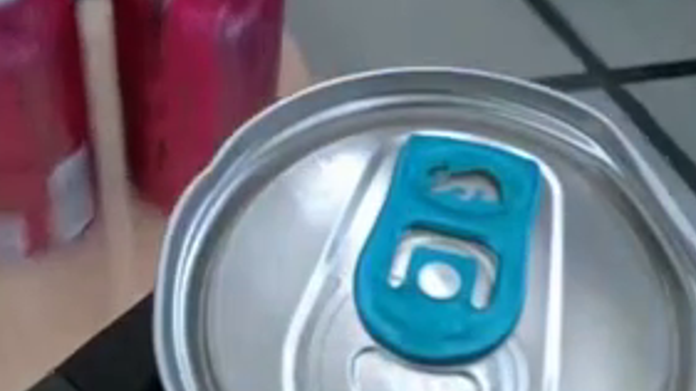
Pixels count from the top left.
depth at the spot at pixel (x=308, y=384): 8.1 cm
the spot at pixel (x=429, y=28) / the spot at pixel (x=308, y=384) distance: 219.4 cm
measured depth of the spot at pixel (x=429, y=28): 221.0 cm
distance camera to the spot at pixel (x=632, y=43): 227.8 cm
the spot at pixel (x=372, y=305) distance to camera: 8.3 cm
